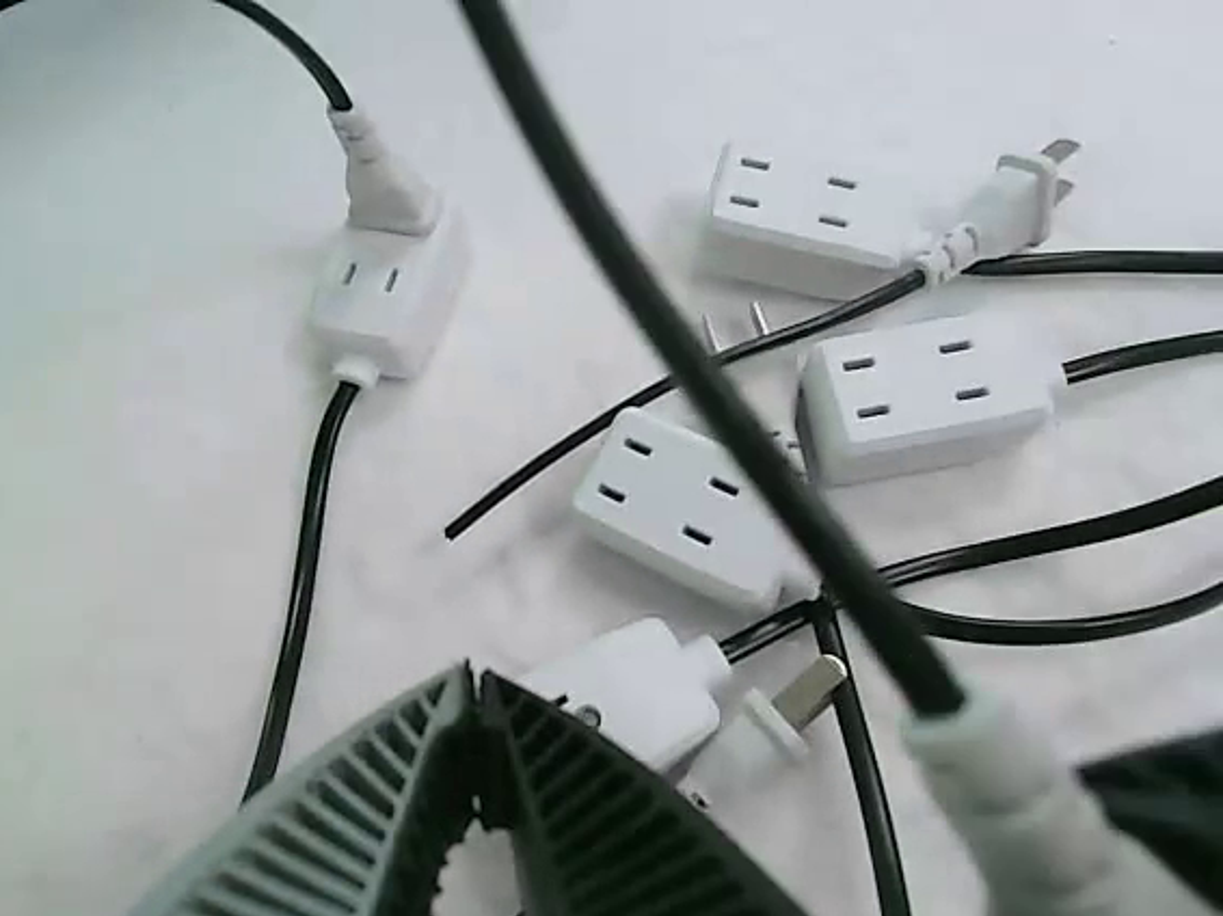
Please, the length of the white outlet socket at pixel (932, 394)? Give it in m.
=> 0.063 meters
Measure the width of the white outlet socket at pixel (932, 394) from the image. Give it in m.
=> 0.033 meters
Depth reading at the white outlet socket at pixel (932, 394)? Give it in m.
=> 0.219 meters
